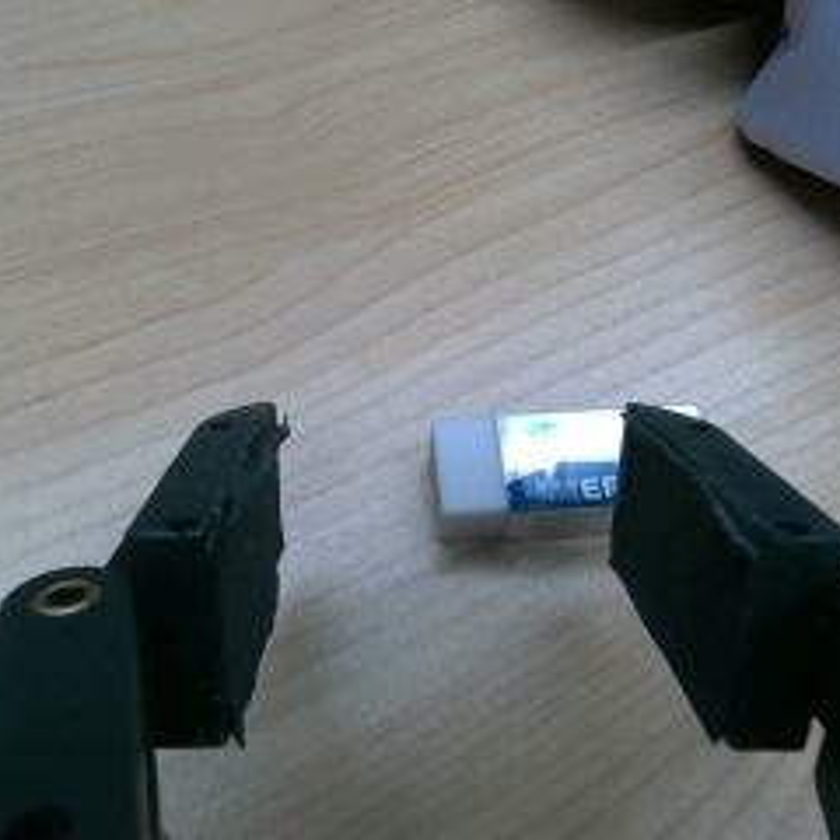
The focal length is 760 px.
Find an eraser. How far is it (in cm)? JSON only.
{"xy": [526, 463], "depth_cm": 11.7}
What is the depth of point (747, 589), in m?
0.069
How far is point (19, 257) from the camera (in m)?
0.158
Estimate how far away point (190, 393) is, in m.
0.139
